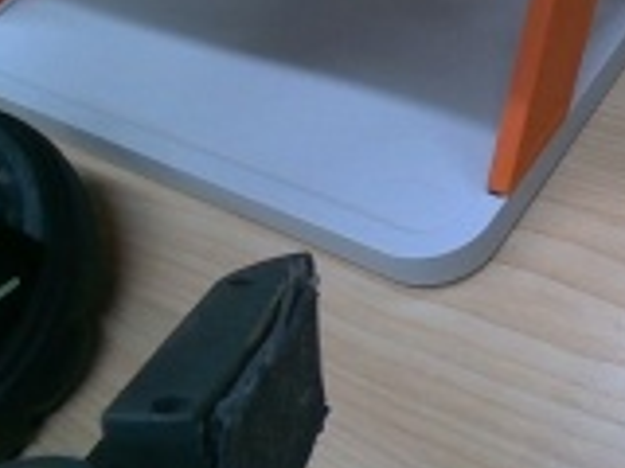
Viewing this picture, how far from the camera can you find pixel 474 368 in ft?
0.717

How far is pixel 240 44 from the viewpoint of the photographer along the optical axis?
31.6 centimetres

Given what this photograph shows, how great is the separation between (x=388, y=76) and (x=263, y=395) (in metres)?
0.216

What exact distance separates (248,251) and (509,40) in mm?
110

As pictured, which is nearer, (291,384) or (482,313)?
(291,384)

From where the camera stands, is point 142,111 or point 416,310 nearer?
point 416,310

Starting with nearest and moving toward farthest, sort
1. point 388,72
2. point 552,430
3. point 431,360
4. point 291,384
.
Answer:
1. point 291,384
2. point 552,430
3. point 431,360
4. point 388,72

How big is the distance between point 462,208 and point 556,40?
0.174 ft

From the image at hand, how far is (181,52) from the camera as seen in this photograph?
32.1 centimetres

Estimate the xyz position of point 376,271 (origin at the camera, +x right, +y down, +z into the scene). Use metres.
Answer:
(0.019, 0.011, 0.244)

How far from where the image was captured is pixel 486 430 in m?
0.207

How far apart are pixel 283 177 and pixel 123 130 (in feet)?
0.212

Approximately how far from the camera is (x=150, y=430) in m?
0.070

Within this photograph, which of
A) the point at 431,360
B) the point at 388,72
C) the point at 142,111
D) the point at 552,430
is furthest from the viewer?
the point at 142,111

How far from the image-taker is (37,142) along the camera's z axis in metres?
0.265

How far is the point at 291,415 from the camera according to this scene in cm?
8.8

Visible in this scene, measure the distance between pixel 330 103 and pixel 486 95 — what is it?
5.1cm

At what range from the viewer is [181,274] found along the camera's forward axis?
26.7 cm

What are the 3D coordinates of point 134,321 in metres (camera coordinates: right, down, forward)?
(-0.049, 0.025, 0.261)

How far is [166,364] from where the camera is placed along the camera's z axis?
7.9cm

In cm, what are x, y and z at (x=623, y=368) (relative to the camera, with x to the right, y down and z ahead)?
(7.9, 3.5, 20.6)

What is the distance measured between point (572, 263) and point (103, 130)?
16.3cm

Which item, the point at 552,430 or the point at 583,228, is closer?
the point at 552,430
